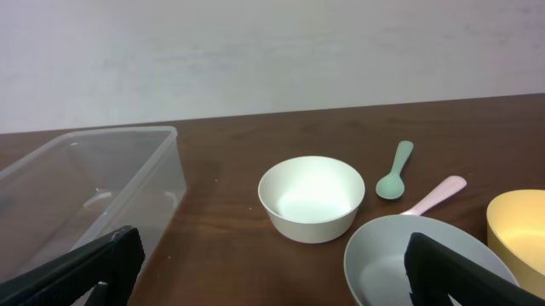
the grey bowl at column 380, row 256 separation from fingertips (centimeters): 22
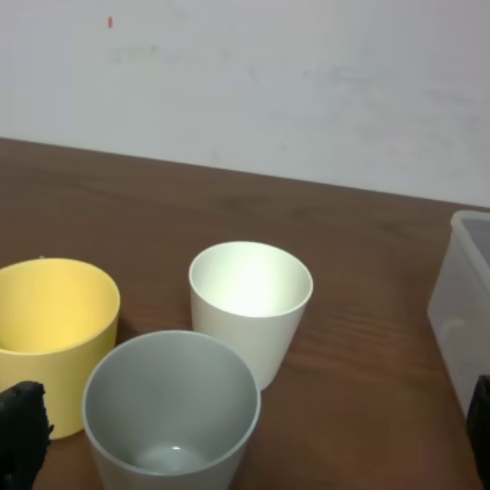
the grey cup at column 172, row 410 separation from fingertips (centimeters): 17
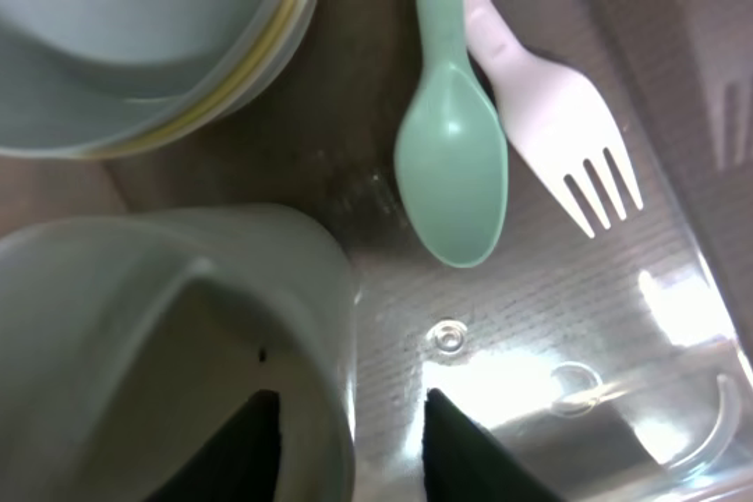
the container at column 547, row 328 separation from fingertips (centimeters): 9
